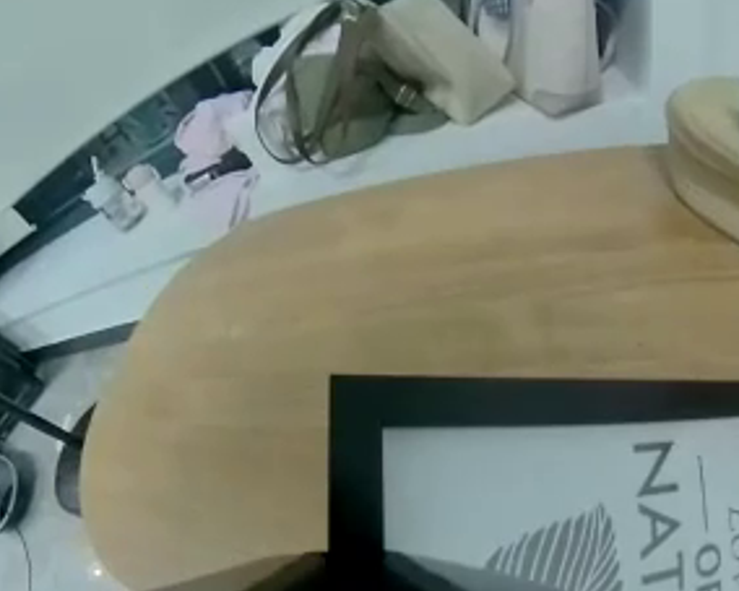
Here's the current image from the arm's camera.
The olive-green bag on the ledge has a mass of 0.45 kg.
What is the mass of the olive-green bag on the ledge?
The olive-green bag has a mass of 0.45 kg.
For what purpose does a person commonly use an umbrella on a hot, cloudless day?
Shade from the sun
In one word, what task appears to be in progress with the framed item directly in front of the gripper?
Handling
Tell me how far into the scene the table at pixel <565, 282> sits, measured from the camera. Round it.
31 cm
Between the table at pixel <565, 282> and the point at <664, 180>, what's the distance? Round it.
18 cm
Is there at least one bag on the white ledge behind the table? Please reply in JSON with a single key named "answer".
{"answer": "yes"}
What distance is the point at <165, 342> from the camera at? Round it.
46 cm
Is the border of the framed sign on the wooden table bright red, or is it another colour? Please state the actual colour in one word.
Black
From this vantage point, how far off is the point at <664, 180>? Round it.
35 cm
